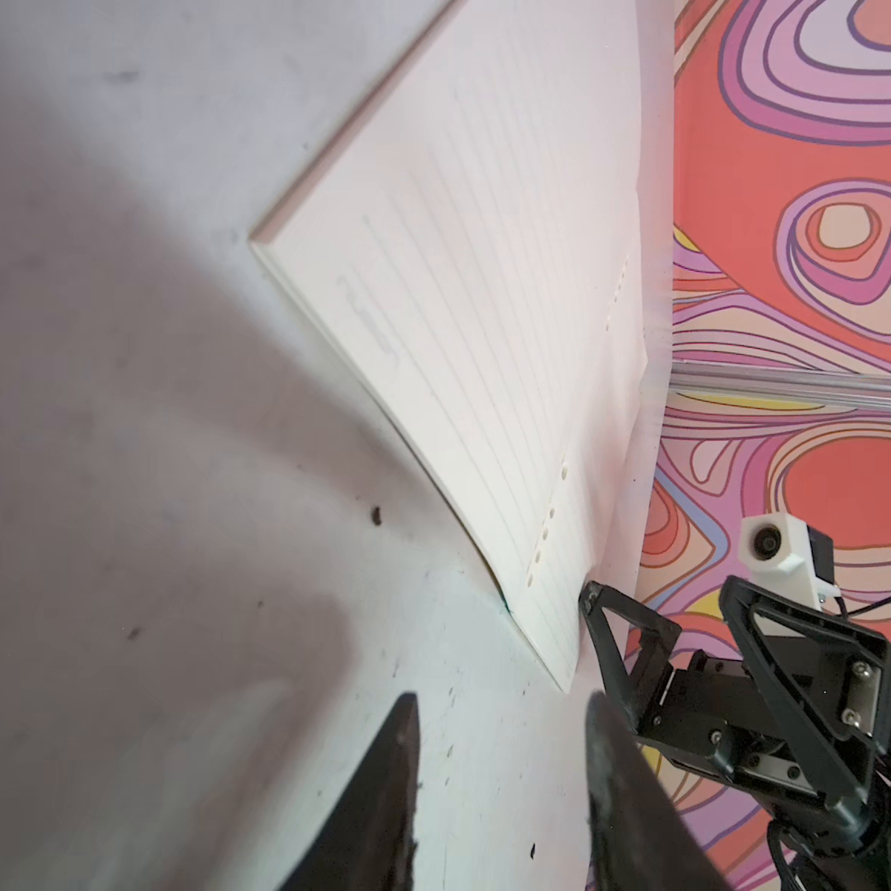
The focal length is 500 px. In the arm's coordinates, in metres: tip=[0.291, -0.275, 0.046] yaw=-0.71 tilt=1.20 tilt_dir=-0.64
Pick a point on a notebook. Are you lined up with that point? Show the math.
Notebook: at (448, 243)
Where the gripper would land if lowered straight down: (371, 674)
Gap right in the picture ≈ 0.038 m
Gap up in the picture ≈ 0.077 m
Picture right, in the arm's axes = (cos(yaw), sin(yaw)) = (cos(-0.71), sin(-0.71)) = (0.758, -0.652)
Picture up, in the arm's axes = (-sin(yaw), cos(yaw)) = (0.652, 0.758)
Move = gap right * picture right + gap up * picture up = 0.038 * (0.758, -0.652) + 0.077 * (0.652, 0.758) = (0.079, 0.034) m
Target = tip + move = (0.291, -0.275) + (0.079, 0.034) = (0.370, -0.241) m
Distance to move = sqrt(0.079^2 + 0.034^2) = 0.086 m
Lined up (within 0.02 m)? 0.086 >= 0.02, so no
